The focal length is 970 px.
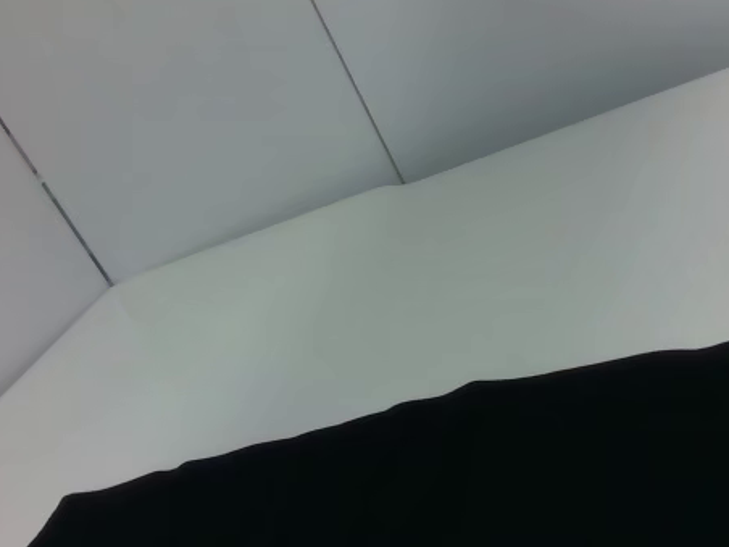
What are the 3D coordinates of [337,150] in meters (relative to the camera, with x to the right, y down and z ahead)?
(-0.027, -0.125, 0.998)

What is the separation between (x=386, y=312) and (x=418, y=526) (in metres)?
0.273

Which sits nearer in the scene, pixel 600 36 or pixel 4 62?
pixel 600 36

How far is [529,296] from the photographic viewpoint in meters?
0.653

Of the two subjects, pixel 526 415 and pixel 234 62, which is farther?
pixel 234 62

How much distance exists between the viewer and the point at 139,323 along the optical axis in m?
1.020

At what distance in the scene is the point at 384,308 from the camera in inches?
29.46

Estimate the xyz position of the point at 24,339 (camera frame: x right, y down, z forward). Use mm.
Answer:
(-382, 75, 1098)

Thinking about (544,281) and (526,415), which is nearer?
(526,415)

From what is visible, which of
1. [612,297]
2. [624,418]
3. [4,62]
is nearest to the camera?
[624,418]

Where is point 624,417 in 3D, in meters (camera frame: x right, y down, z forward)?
(0.129, 0.071, 0.485)

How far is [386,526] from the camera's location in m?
0.498

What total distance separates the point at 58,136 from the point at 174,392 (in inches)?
15.84

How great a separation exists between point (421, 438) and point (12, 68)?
0.696 meters

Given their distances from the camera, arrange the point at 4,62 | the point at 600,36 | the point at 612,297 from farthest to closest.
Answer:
the point at 4,62 → the point at 600,36 → the point at 612,297

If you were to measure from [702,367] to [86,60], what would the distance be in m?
0.734

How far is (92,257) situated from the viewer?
3.850ft

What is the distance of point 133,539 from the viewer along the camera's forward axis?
0.614 m

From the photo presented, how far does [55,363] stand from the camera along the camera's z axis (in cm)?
104.6

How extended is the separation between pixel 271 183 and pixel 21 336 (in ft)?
1.103

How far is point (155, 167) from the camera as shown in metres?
1.063

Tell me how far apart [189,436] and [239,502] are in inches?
5.43

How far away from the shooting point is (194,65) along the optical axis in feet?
3.213
